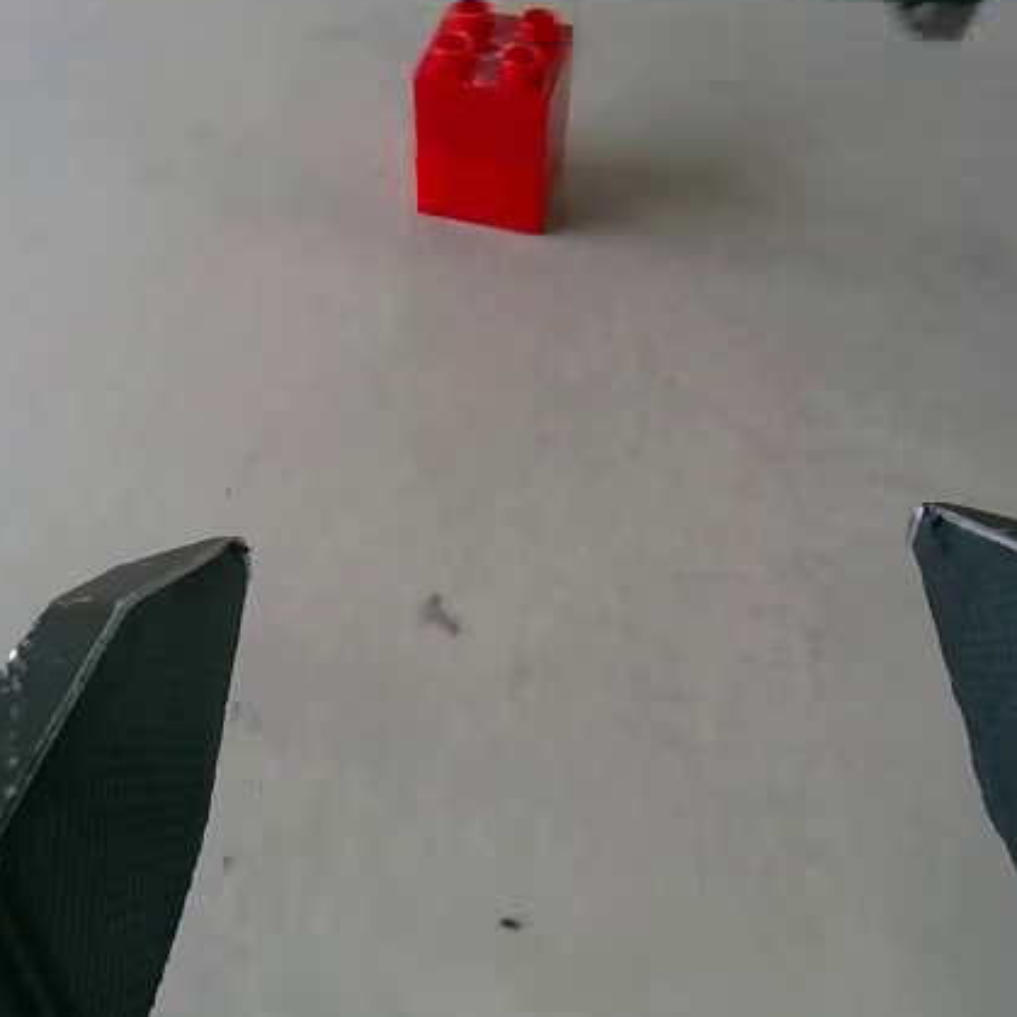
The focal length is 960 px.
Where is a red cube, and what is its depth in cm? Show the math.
Location: (491, 76)
Endpoints: (473, 221), (503, 15)
Size in pixels = sqrt((503 - 473)^2 + (221 - 15)^2) = 208 px
True size ≈ 4.8 cm
Distance from the camera = focal length * true size / size in pixels = 960 * 4.8 / 208 = 22.2 cm
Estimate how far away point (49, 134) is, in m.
0.260
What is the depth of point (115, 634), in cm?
7.2
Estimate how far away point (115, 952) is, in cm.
7.0
